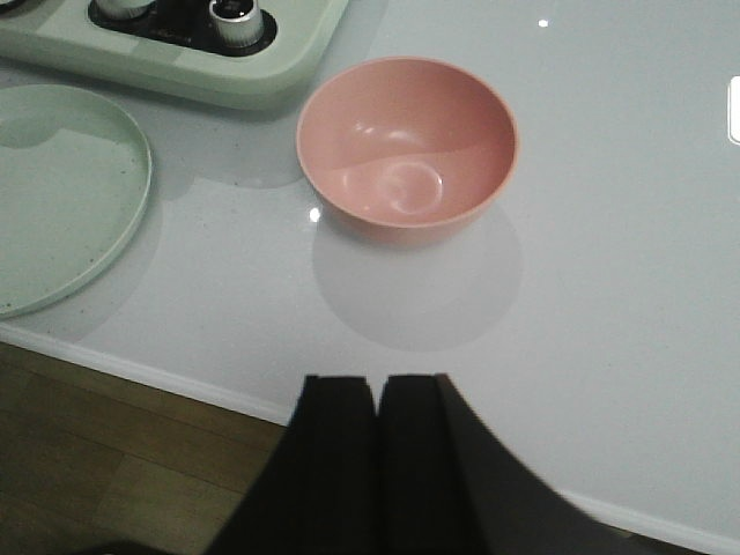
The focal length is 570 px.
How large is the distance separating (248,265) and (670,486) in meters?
0.274

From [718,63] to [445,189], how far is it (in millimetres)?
274

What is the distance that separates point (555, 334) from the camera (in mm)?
348

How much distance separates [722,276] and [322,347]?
259 mm

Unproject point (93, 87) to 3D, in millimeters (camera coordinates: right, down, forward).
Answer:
(-211, -137, 443)

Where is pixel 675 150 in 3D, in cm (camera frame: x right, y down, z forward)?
(22.6, -8.3, 41.9)

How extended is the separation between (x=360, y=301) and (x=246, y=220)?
0.322ft

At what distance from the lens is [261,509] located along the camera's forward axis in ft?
0.244

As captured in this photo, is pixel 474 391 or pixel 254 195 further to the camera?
pixel 254 195

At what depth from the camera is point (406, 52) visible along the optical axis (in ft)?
1.544

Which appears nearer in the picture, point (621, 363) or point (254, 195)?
point (621, 363)

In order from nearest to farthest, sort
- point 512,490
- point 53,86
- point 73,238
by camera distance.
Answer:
1. point 512,490
2. point 73,238
3. point 53,86

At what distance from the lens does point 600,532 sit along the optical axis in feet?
0.221

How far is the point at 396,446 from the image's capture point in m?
0.089

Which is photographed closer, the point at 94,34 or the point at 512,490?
the point at 512,490

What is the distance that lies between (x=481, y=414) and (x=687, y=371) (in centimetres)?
12.6

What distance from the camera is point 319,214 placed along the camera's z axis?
0.392 m

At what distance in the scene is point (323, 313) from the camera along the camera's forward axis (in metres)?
0.355

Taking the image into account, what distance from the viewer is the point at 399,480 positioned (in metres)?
0.082

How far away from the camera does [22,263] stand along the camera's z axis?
362mm

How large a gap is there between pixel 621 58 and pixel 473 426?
466mm

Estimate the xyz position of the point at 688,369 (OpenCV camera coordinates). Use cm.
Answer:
(18.9, 6.2, 33.8)

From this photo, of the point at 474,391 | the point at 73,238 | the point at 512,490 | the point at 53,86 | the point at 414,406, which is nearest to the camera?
the point at 512,490
